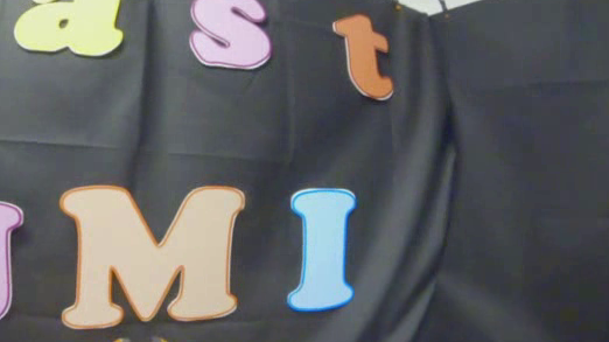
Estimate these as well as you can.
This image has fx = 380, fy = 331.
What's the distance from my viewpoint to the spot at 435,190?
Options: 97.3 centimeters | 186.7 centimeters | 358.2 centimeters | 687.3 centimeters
97.3 centimeters
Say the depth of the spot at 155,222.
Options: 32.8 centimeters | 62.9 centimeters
62.9 centimeters
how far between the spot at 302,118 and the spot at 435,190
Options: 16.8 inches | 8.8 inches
16.8 inches
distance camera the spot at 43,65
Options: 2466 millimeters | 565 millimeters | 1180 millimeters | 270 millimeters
565 millimeters
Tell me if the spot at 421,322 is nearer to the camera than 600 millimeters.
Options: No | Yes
No
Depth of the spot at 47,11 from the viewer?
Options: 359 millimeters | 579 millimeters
579 millimeters
